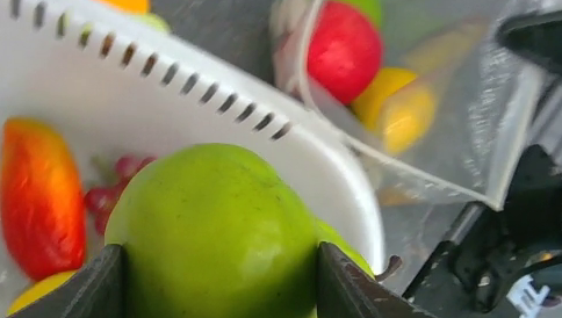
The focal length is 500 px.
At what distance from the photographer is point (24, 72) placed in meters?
0.285

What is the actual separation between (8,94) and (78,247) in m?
0.109

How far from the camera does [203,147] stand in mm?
149

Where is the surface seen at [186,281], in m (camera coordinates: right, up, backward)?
(-0.024, -0.030, -0.121)

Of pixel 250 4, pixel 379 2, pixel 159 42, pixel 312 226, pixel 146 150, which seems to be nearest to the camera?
pixel 312 226

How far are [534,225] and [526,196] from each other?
3.2cm

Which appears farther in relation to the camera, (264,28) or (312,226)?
(264,28)

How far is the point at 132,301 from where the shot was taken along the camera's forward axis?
127 mm

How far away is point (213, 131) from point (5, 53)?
0.126m

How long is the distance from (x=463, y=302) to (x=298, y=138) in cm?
31.2

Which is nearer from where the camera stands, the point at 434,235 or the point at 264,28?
the point at 264,28

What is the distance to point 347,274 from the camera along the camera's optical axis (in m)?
0.114

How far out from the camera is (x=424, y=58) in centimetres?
38.7

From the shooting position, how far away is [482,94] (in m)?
0.324

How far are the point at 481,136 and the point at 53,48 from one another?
254 mm

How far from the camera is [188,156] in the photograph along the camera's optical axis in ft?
0.474

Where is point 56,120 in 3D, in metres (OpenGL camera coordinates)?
(-0.153, 0.027, -0.328)

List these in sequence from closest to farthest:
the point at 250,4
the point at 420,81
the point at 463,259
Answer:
1. the point at 420,81
2. the point at 250,4
3. the point at 463,259

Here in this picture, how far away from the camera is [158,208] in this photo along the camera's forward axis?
131 millimetres

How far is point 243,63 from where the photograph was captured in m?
0.454

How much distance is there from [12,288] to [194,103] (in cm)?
18.7

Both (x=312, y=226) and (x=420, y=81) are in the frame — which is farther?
(x=420, y=81)

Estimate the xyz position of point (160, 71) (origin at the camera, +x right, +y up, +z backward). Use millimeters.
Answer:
(-64, 46, -264)
